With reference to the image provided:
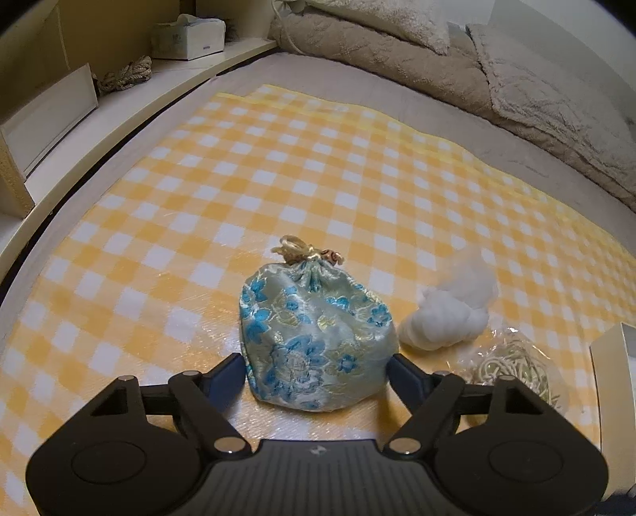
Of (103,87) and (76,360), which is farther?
(103,87)

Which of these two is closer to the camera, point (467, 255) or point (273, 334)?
point (273, 334)

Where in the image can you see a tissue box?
(186,35)

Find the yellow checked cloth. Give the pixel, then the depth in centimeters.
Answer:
(318, 158), 28.8 centimeters

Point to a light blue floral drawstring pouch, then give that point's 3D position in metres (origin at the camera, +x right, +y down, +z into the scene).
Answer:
(314, 337), at (-0.002, 0.019, 0.121)

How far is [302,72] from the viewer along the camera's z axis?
44.9 cm

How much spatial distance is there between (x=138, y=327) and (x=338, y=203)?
0.628 ft

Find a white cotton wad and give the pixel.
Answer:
[449, 310]

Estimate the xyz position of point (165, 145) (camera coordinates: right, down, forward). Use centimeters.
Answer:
(-16.2, -15.4, 25.7)

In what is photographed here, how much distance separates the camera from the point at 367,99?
16.64 inches

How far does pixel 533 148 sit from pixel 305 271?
0.714 m

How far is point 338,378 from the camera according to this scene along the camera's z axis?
0.412 ft

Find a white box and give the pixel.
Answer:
[611,382]

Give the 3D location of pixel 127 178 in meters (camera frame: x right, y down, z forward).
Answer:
(-0.181, -0.106, 0.223)

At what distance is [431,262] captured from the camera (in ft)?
0.801

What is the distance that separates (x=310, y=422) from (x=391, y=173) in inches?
10.51

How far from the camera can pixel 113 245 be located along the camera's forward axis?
0.182 metres

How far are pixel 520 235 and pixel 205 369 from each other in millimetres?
366

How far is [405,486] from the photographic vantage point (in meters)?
0.048

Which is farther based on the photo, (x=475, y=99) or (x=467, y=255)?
(x=475, y=99)

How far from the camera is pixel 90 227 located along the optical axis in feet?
0.608

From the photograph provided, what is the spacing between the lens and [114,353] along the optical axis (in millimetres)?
145
